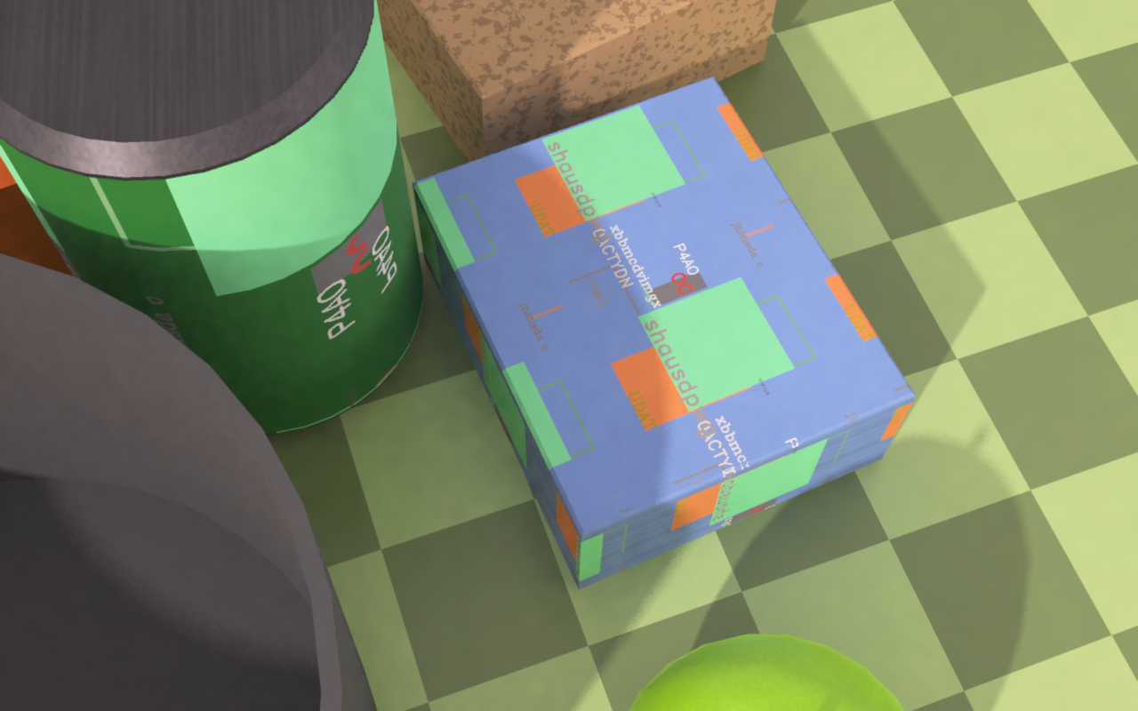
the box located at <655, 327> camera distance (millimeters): 288
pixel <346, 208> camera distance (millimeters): 253
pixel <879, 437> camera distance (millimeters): 296
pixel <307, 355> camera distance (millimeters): 282
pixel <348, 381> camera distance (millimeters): 301
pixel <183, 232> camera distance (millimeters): 234
